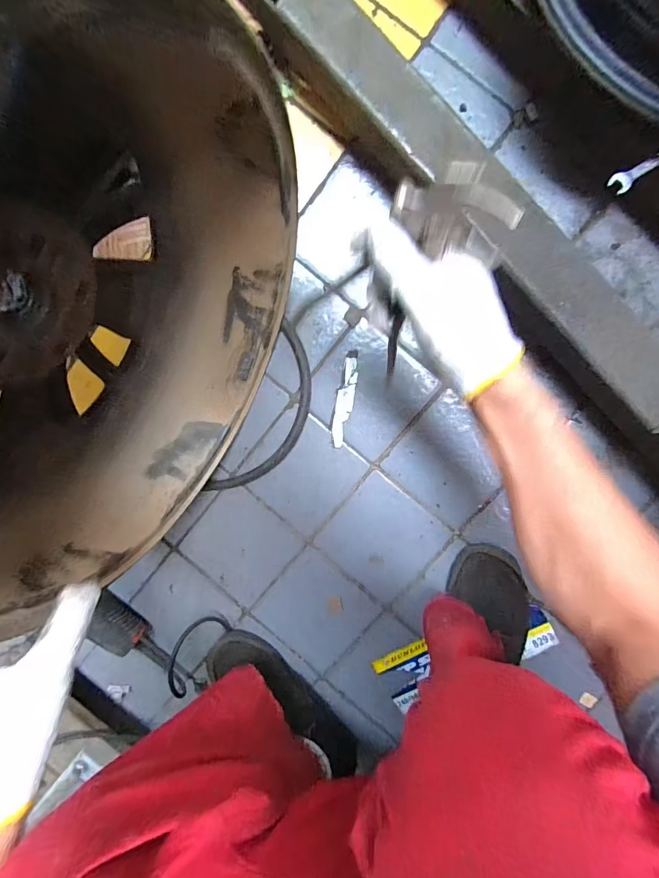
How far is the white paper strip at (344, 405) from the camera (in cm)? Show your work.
Edges: (354, 350), (335, 448)
Physical size ≈ 14.8 cm
Size in pixels = sqrt((354 - 335)^2 + (448 - 350)^2) = 100 px
Focal length ≈ 380 px
Distance = focal length * physical size / size in pixels = 380 * 14.8 / 100 = 56.2 cm
